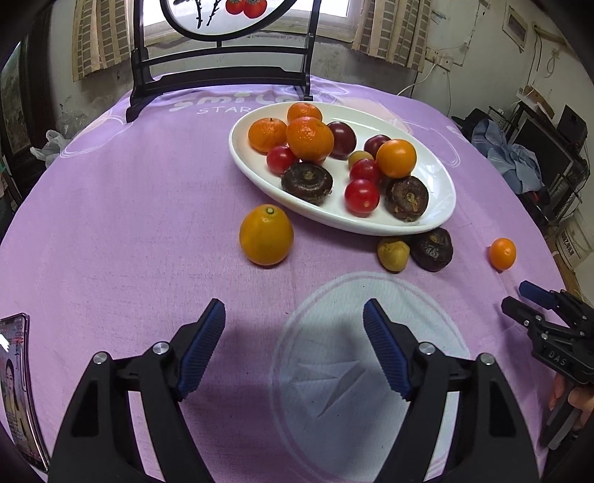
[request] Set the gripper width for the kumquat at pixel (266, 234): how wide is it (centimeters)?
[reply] About 3.6 cm
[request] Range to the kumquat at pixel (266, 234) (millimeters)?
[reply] About 139 mm
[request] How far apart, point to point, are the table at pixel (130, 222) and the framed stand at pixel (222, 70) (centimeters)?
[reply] About 36.2 cm
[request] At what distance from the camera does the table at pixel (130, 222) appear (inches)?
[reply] About 6.6 in
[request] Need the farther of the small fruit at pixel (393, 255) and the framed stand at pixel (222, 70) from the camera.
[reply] The framed stand
